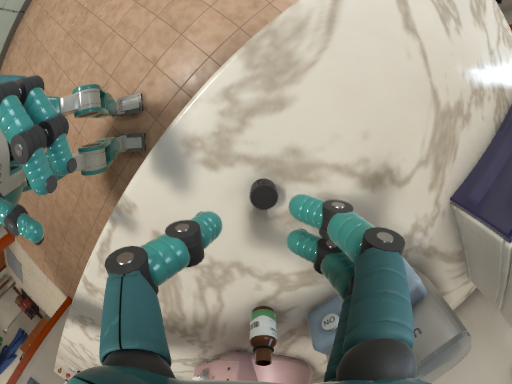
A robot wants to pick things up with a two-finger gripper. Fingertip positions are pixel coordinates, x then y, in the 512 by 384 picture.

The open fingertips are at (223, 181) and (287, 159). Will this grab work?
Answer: No

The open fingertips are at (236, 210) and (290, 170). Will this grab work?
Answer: Yes

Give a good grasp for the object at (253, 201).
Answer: [[236, 192], [290, 190]]

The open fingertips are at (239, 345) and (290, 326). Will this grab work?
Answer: Yes

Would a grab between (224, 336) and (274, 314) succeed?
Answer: No

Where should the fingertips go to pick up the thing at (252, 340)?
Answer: [[239, 336], [287, 336]]

